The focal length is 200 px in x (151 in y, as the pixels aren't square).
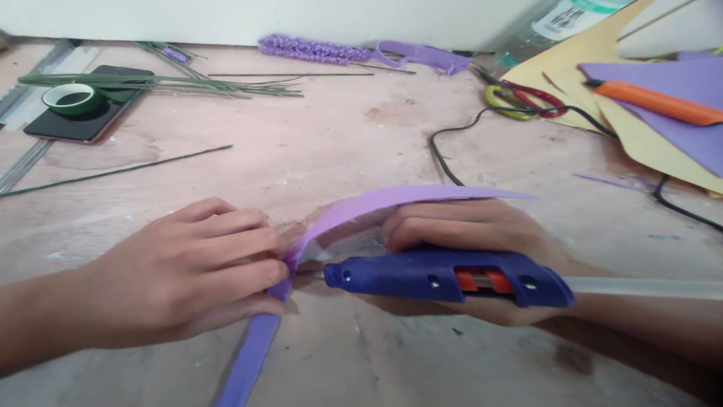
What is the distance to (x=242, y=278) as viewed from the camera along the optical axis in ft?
0.28

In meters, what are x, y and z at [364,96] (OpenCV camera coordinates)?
(0.005, -0.197, 0.291)

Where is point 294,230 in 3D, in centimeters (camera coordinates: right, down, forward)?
(-5.5, 3.3, 17.0)

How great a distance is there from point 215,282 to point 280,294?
7.5 cm

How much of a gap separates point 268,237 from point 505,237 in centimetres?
12.3

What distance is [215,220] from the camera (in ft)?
0.31

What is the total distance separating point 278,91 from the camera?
0.23m

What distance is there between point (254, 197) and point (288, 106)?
0.568 feet

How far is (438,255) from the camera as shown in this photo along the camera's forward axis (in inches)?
5.64

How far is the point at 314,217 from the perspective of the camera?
18.2 centimetres

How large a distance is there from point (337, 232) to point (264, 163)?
11.6 centimetres

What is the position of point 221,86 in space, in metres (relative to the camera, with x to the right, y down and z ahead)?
(-0.165, -0.198, 0.195)

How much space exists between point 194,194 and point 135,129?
134 millimetres

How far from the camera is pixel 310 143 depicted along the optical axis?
22.0cm

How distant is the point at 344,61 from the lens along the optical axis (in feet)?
1.01

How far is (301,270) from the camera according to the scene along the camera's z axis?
0.516ft

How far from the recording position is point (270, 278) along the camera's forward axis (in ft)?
0.32
